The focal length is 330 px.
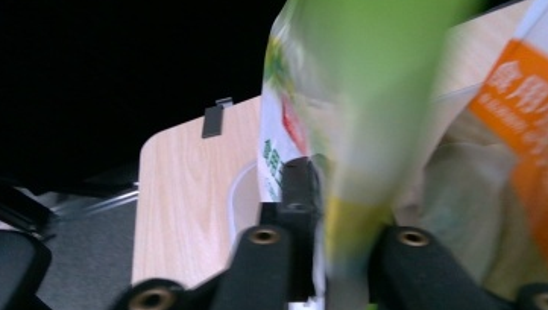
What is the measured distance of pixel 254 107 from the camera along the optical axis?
1.204ft

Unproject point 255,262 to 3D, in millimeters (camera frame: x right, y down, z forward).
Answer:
(-3, 21, 63)

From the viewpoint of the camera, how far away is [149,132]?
101.4 centimetres

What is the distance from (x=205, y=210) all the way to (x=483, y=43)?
1.059ft

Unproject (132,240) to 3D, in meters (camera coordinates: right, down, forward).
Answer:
(-0.475, 0.289, 1.123)

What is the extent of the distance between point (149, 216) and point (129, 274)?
86.8 centimetres

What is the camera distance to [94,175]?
1114 mm

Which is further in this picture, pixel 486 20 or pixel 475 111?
pixel 486 20

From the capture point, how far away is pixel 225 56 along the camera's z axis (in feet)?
2.830

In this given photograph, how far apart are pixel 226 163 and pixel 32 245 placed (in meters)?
0.169

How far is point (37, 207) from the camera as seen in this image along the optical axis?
1.228m

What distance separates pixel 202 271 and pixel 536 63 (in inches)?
9.77

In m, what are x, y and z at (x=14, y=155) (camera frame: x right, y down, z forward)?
(-0.762, 0.003, 0.992)

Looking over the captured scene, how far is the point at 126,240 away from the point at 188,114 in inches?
19.66

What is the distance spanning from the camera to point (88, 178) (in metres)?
1.120

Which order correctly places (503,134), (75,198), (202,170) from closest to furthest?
(503,134) → (202,170) → (75,198)

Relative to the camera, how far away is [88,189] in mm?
1204

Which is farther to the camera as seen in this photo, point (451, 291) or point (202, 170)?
point (202, 170)

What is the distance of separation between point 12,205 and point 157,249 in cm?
117.8

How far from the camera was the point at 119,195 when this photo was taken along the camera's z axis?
126.6 centimetres

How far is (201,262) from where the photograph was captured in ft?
0.881

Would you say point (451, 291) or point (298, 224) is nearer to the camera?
point (451, 291)

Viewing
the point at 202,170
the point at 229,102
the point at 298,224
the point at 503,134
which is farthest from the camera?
the point at 229,102
